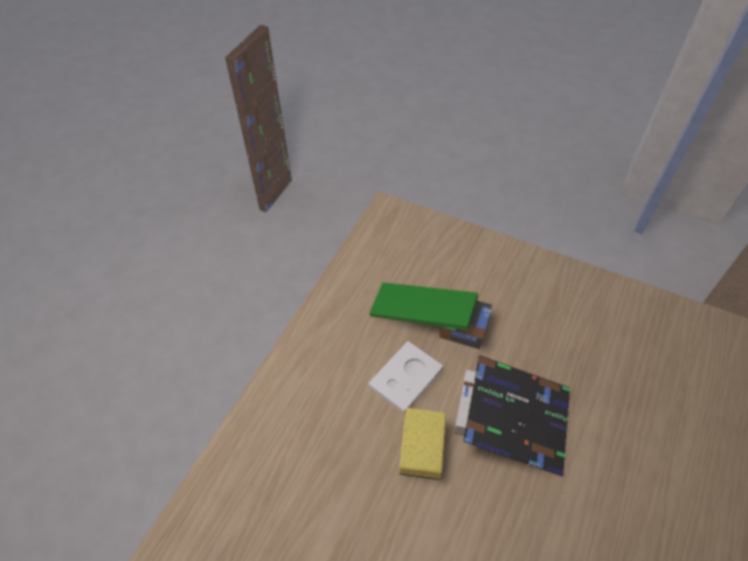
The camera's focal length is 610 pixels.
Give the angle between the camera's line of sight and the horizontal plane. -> 53°
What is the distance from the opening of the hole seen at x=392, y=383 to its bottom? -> 0.007 m
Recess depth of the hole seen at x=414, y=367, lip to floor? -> 0.009 m
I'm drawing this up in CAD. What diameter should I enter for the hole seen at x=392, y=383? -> 0.015 m
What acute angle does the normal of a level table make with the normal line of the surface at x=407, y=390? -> 0°
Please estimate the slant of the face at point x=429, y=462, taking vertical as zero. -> 90°
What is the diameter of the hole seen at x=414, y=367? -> 0.033 m
